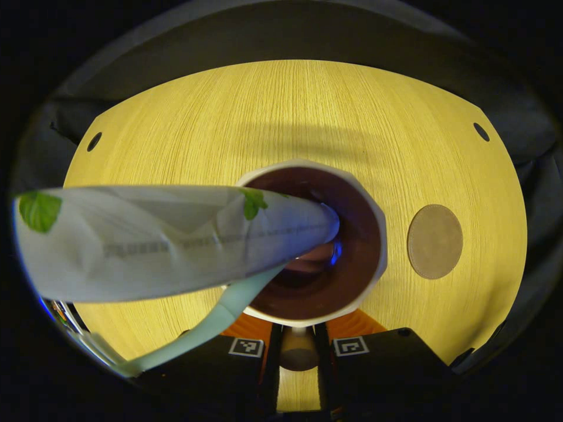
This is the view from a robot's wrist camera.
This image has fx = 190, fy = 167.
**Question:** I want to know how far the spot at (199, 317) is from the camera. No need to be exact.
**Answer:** ~0.19 m

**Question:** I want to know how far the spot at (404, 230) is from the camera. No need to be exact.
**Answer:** ~0.20 m

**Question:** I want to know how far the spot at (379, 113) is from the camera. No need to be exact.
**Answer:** ~0.25 m

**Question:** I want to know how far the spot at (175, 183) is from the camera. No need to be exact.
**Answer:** ~0.23 m

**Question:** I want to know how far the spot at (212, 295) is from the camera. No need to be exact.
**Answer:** ~0.20 m

